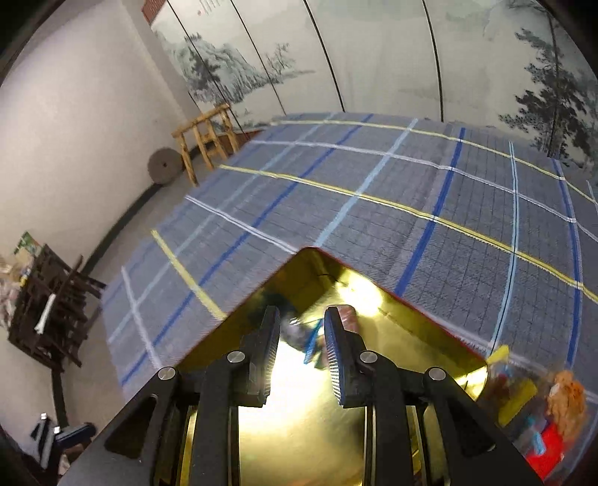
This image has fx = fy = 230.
closest to lens, the point at (319,292) or the point at (247,174)	the point at (319,292)
point-to-point distance the point at (249,328)–the point at (319,292)	73 mm
distance from the point at (247,174) to the point at (336,286)	309 mm
the point at (222,282) depth from viewpoint	269 mm
camera-to-point at (491,294) distance	153 mm
the point at (336,286) camera distance	212 mm
Euclidean the point at (398,379)–the point at (491,294)	166 mm
